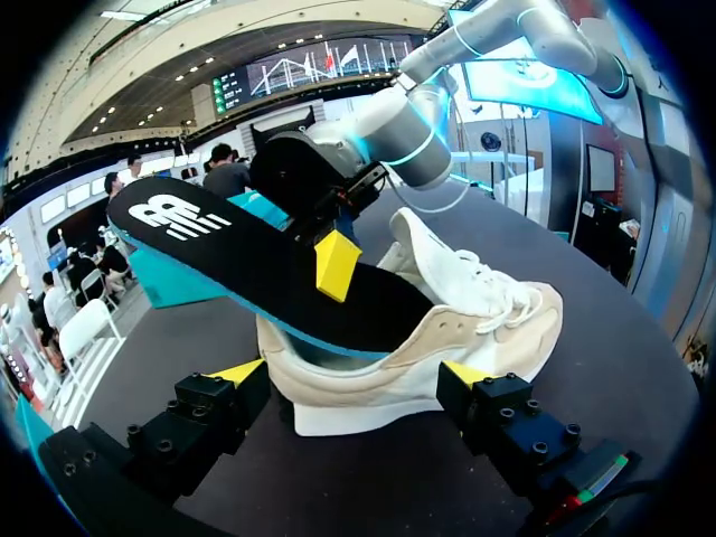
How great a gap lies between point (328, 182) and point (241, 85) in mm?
7843

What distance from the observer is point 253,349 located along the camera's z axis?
0.890 feet

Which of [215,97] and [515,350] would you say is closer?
[515,350]

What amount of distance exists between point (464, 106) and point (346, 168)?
4.891 m

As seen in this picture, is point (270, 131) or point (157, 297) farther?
point (270, 131)

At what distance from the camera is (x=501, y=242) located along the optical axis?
15.71 inches

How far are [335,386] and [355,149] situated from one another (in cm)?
26.3

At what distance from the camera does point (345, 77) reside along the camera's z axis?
5.067 metres

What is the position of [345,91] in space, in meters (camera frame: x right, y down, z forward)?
(-0.299, -5.377, 5.436)

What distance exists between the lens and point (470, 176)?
407.7cm

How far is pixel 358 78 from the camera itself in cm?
514.5

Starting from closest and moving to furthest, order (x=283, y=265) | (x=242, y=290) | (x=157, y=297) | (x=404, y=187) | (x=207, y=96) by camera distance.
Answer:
1. (x=242, y=290)
2. (x=283, y=265)
3. (x=157, y=297)
4. (x=404, y=187)
5. (x=207, y=96)

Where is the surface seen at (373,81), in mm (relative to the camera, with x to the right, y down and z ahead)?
(526, -5718, 5280)

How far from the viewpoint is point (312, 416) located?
169 millimetres

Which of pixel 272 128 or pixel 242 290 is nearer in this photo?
pixel 242 290

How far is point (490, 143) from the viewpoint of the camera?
273.9 cm

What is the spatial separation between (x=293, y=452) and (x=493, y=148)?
3.925 metres

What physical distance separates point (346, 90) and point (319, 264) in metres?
7.552

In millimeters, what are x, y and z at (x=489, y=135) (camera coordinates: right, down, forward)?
(2028, -2091, 2709)

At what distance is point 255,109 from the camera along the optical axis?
5.464 m

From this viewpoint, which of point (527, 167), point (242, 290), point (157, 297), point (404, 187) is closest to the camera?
point (242, 290)

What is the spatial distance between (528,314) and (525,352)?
0.030m

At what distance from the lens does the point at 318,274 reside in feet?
0.466
